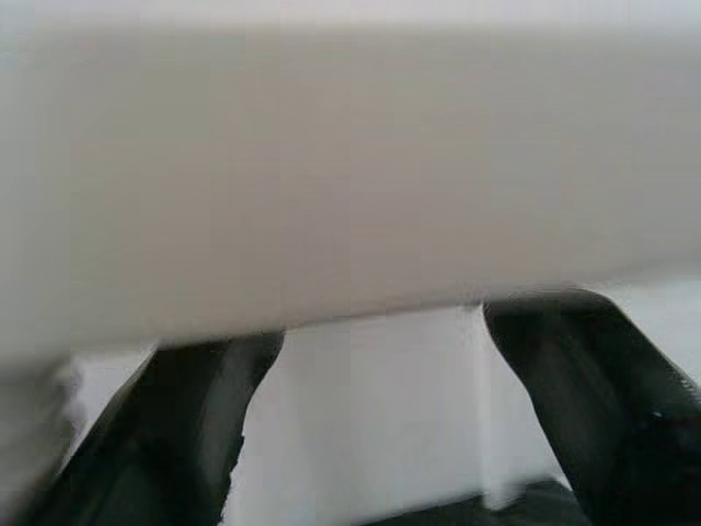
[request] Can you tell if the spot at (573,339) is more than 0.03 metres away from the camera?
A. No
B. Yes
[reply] B. Yes
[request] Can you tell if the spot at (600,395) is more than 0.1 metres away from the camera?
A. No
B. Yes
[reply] A. No
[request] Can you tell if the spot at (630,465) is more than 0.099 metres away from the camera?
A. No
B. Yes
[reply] A. No
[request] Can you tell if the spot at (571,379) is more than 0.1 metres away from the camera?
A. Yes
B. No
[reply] B. No
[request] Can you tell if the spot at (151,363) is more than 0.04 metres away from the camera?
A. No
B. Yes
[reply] B. Yes
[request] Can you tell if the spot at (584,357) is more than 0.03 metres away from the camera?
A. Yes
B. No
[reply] A. Yes
